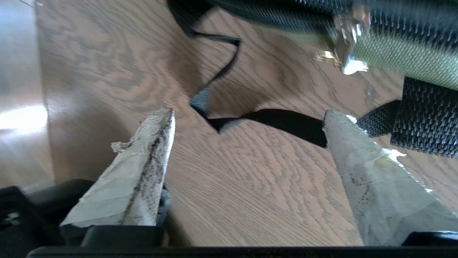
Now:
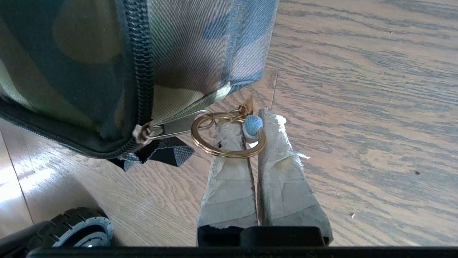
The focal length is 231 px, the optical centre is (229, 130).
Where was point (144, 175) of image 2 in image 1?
[250, 153]
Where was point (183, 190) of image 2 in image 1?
[310, 182]
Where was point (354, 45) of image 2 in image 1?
out of view
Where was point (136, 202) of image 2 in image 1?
[221, 183]
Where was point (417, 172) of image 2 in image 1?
out of view
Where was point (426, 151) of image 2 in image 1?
out of view
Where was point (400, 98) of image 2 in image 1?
out of view
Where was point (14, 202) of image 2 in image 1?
[35, 149]
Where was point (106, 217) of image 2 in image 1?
[165, 190]
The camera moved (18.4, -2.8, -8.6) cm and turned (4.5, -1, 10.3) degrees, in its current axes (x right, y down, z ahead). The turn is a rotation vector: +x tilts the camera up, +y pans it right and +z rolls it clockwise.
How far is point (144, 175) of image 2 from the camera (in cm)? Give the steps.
In image 1: (250, 153)
Lens distortion: small
Without the rotation = (250, 153) rotated by (-4.5, 1, -10.3) degrees = (260, 167)
Parallax in x = 260 - 144 = 116 px
Pixels from centre = 260 - 229 = 31 px
Depth = (focal length * move right - pixels from centre * move ahead) / parallax = (231 * 18.4 - 31 * (-8.6)) / 116 = (4250.4 - (-266.6)) / 116 = 4517 / 116 = 38.9 cm
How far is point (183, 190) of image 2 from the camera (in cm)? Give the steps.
In image 1: (310, 182)
Lens distortion: small
Without the rotation = (310, 182) rotated by (-4.5, 1, -10.3) degrees = (326, 186)
Parallax in x = 326 - 183 = 143 px
Pixels from centre = 326 - 229 = 97 px
Depth = (focal length * move right - pixels from centre * move ahead) / parallax = (231 * 18.4 - 97 * (-8.6)) / 143 = (4250.4 - (-834.2)) / 143 = 5084.6 / 143 = 35.6 cm
